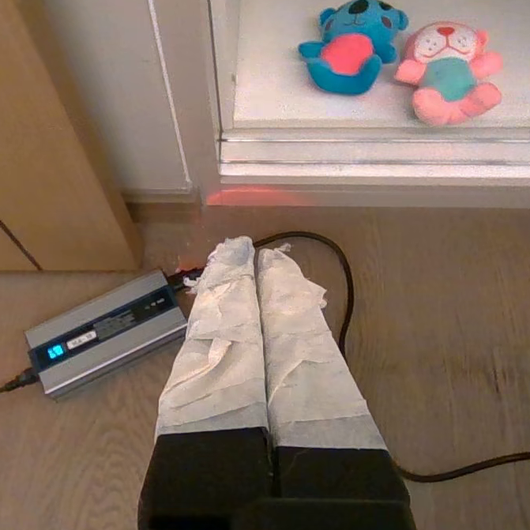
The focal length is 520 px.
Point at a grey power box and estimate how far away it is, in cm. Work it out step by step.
Location: (131, 320)
Endpoints: (34, 367), (175, 301)
Span in the image = √((175 − 34)² + (367 − 301)²) = 156 px
Real span ≈ 21.6 cm
Depth = focal length × real span ÷ span in the image = 520 × 21.6 ÷ 156 = 72.0 cm
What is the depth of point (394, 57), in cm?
78.0
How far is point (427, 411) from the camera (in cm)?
68.7
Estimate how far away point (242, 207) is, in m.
0.847
